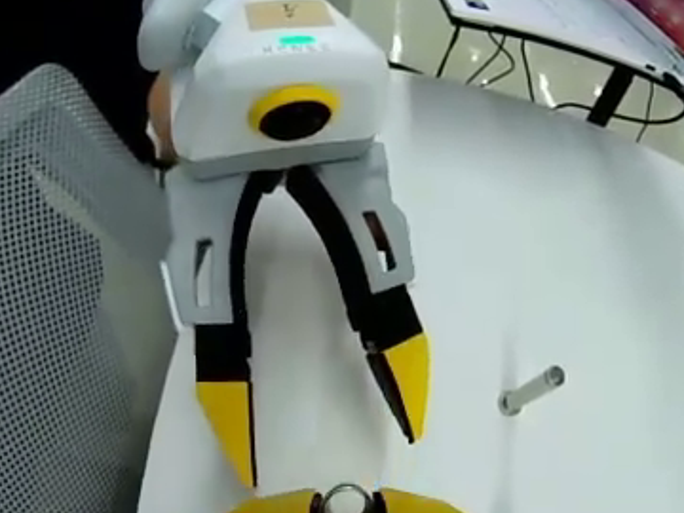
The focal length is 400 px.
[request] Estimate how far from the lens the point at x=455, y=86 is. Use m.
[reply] It's 0.442m away.
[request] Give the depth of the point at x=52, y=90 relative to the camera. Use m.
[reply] Approximately 0.158m.
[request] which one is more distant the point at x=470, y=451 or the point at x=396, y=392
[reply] The point at x=470, y=451 lies farther out.
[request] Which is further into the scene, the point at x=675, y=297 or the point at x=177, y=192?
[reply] I think the point at x=675, y=297.
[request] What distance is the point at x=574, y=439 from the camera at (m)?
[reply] Approximately 0.214m.
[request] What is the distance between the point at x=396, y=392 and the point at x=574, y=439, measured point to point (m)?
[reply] Roughly 0.156m in a straight line.
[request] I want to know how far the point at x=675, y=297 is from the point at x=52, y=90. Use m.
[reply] Looks like 0.508m.
